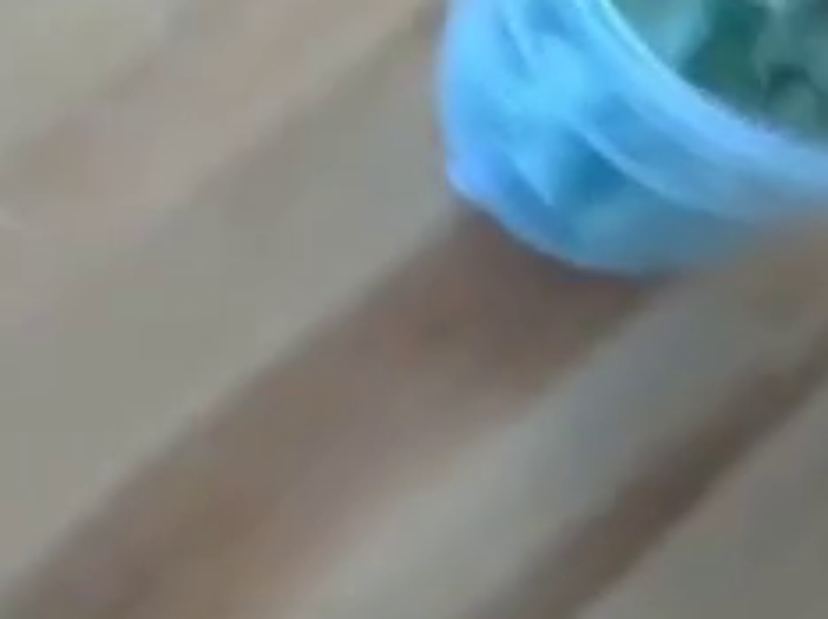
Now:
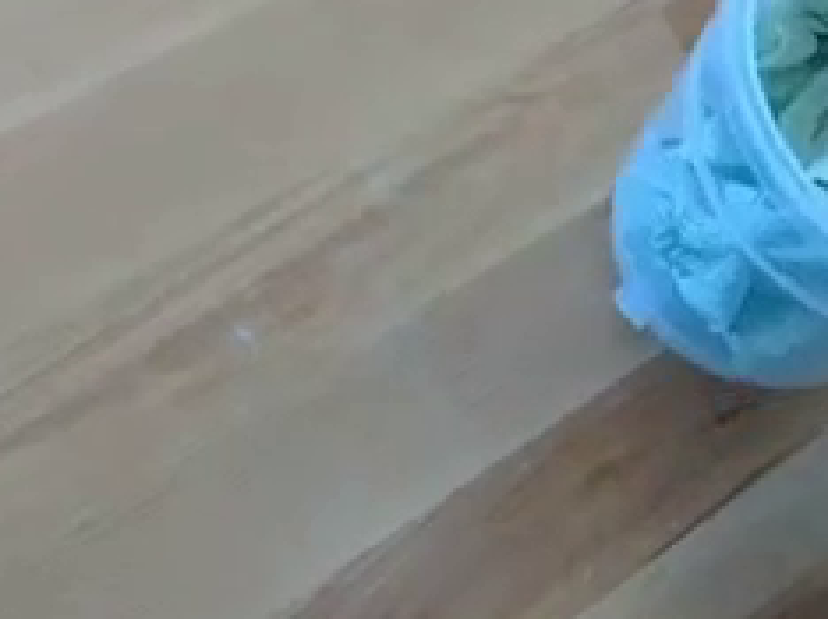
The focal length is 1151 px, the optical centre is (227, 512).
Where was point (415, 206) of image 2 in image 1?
[188, 53]
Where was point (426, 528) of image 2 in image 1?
[232, 417]
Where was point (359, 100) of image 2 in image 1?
out of view
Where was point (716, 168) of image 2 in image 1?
moved
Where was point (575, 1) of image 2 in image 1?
out of view
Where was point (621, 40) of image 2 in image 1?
out of view
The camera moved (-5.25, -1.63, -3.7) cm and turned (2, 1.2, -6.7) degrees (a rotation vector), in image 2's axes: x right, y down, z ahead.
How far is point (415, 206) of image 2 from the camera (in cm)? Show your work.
In image 1: (188, 53)
Lens distortion: small
With the camera's turn undone = (188, 53) rotated by (-2, -1.2, 6.7) degrees = (215, 96)
Disparity in x = 215 - 415 = -200 px
Pixels from centre = 215 - 227 = -12 px
Depth = (focal length * move right - pixels from centre * move ahead) / disparity = (1151 * (-5.25) - (-12) * (-3.7)) / (-200) = (-6042.75 - 44.4) / (-200) = -6087.15 / (-200) = 30.4 cm
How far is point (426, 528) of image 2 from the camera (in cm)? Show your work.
In image 1: (232, 417)
Lens distortion: small
With the camera's turn undone = (232, 417) rotated by (-2, -1.2, 6.7) degrees = (217, 457)
Disparity in x = 217 - 426 = -209 px
Pixels from centre = 217 - 227 = -10 px
Depth = (focal length * move right - pixels from centre * move ahead) / disparity = (1151 * (-5.25) - (-10) * (-3.7)) / (-209) = (-6042.75 - 37) / (-209) = -6079.75 / (-209) = 29.1 cm
